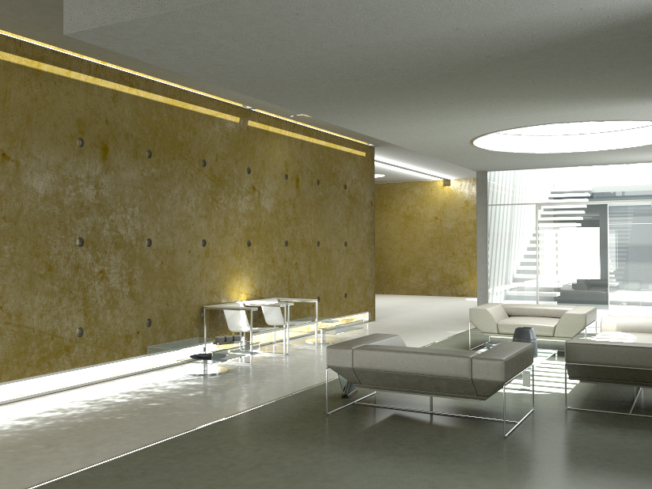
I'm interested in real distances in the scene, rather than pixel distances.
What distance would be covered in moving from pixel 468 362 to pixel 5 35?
4869 millimetres

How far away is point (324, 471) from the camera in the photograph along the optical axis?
4384 mm

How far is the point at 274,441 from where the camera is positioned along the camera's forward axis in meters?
5.06

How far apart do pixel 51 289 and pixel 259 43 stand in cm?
355

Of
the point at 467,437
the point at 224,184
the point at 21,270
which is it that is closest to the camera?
the point at 467,437

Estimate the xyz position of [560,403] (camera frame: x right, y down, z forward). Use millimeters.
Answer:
(2087, 1412, 6321)

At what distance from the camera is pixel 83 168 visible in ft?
23.0

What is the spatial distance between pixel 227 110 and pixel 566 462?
6.27 metres

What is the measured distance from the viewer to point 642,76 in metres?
5.44

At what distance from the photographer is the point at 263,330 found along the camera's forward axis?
28.1ft

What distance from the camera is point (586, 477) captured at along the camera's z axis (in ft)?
14.1

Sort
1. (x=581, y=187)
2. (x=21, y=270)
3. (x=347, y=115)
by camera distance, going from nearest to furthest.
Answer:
1. (x=21, y=270)
2. (x=347, y=115)
3. (x=581, y=187)

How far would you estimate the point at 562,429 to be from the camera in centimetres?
542

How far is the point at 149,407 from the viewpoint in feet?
20.1

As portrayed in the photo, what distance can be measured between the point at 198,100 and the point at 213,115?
1.08 feet

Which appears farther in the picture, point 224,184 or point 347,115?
point 224,184

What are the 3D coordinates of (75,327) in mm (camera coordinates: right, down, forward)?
(-2485, 820, 6912)

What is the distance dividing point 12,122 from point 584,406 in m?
5.68

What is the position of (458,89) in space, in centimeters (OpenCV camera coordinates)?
(110, -129, 582)

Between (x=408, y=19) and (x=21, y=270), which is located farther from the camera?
(x=21, y=270)

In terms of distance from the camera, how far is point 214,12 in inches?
152

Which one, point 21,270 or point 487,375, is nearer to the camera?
point 487,375

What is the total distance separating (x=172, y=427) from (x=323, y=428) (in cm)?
116
